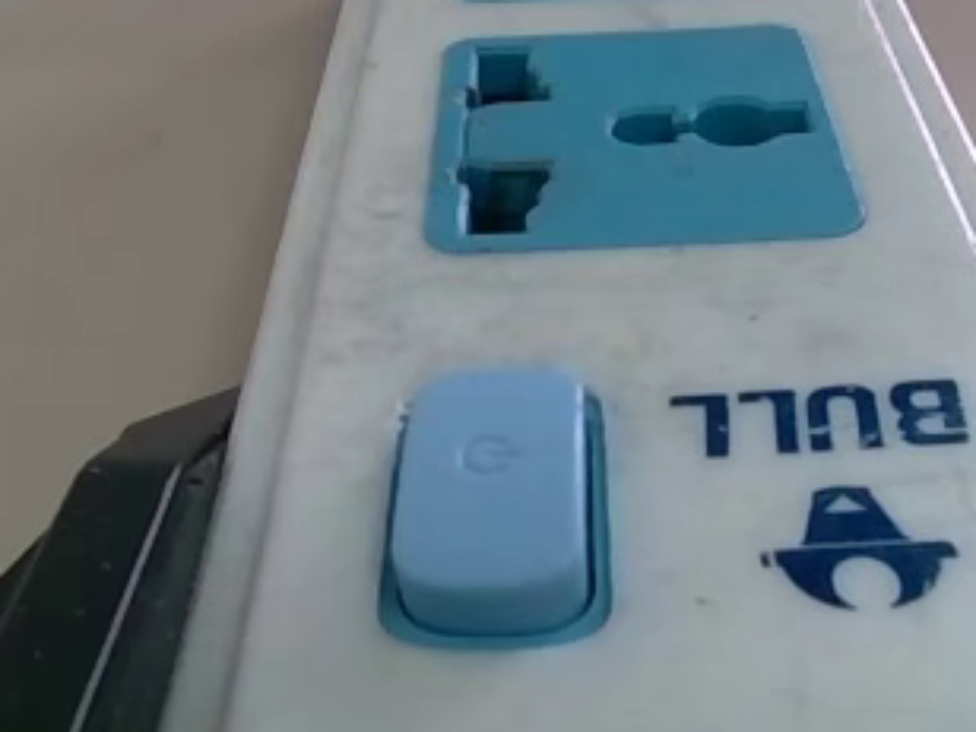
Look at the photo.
[request] How wide is the pale blue switch seen at (492,521) from the gripper's point of view?
[reply] I'd put it at 11 millimetres.
[request] What is the depth value of the long white blue-socketed power strip seen at (701,657)?
[reply] Maybe 65 millimetres.
[request] Distance of the pale blue switch seen at (492,521) from the lens?
[reply] The camera is 68 millimetres from the pale blue switch seen at (492,521).
[request] Q: distance between the pale blue switch seen at (492,521) and the long white blue-socketed power strip seen at (701,657)?
[reply] My estimate is 13 millimetres.
